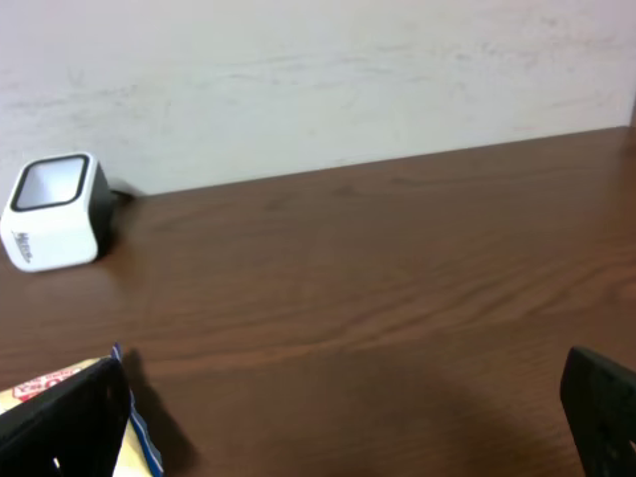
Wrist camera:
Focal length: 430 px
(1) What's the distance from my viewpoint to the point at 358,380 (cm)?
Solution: 29 centimeters
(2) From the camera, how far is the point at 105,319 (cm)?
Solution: 39 centimeters
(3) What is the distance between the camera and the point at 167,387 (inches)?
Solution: 12 inches
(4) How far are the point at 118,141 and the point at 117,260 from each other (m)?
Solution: 0.18 meters
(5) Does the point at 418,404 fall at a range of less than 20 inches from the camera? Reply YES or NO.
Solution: YES
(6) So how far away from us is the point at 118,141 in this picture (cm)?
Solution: 57 centimeters
